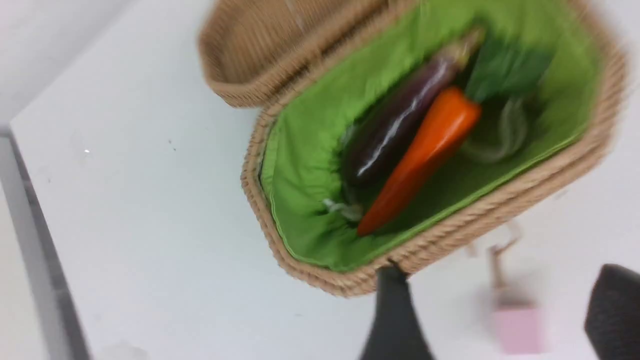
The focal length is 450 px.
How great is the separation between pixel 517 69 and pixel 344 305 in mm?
267

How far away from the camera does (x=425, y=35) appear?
361 mm

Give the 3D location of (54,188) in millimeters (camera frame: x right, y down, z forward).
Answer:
(-364, 3, 617)

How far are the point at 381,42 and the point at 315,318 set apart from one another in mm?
278

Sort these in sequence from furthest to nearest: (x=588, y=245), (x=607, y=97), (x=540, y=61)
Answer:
(x=588, y=245), (x=540, y=61), (x=607, y=97)

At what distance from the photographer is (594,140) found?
277 mm

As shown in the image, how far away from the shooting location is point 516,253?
0.400 metres

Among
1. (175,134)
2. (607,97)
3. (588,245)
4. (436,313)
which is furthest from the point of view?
(175,134)

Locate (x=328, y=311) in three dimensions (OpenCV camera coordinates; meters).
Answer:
(0.006, 0.128, 0.460)

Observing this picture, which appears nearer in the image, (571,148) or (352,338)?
(571,148)

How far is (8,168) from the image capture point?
0.658m

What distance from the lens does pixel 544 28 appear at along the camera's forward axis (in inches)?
12.24

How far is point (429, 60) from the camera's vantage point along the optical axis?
0.382m

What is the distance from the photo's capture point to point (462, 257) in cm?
41.7

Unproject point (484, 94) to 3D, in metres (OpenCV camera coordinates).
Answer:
(0.135, -0.076, 0.378)

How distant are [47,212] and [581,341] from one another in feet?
2.217

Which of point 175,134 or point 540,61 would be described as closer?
point 540,61

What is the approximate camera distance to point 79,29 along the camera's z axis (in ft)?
1.968

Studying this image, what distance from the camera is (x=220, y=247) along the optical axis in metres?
0.515

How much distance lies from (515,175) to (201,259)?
35.8 cm

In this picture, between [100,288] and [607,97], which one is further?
[100,288]

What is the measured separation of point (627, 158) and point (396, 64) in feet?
0.670

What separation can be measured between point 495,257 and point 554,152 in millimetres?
142
